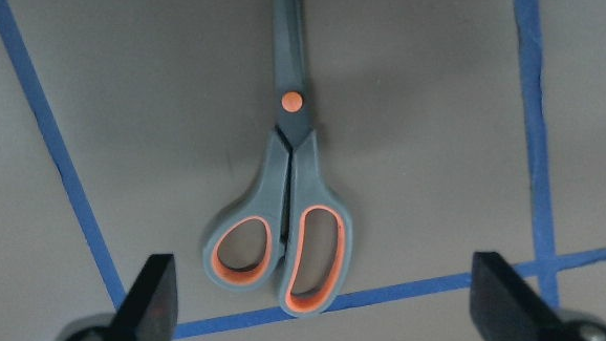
Q1. How far in the gripper's pointing direction does the blade at 287,17 lie beyond the fingertips (inches)? Round it. Just the number.
A1. 3

Q2. how far left right up down to get on the blade at 287,17
(in inches) Round it.
A2. left by 0 / up by 4

Q3. Quick check: fingertips to the handle at 311,195, along the approach axis, how far (inches)? Round it. Just the number.
A3. 4

